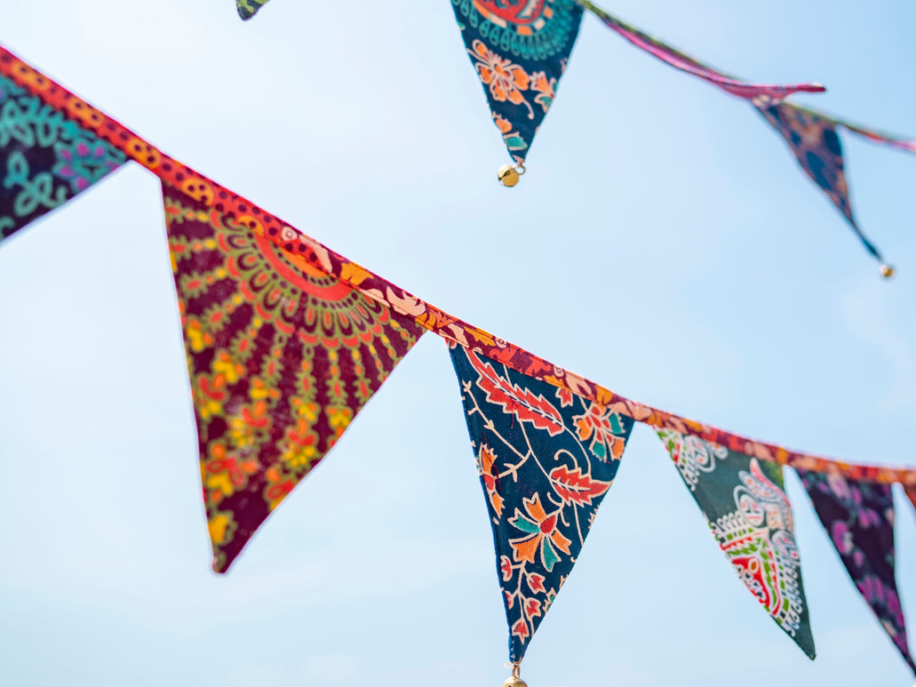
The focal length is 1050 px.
[INFO] depth to the cotton fabric triangle near (266, 360): 527mm
[INFO] depth order the point at (308, 319) vs the point at (24, 130) - farther: the point at (308, 319)
[INFO] distance to the point at (520, 581) minus distance to the point at (75, 150): 133mm
[INFO] true distance the cotton fabric triangle near (266, 360) to the point at (75, 150): 133mm
[INFO] est. distance the point at (308, 319) to the point at (520, 581): 203mm
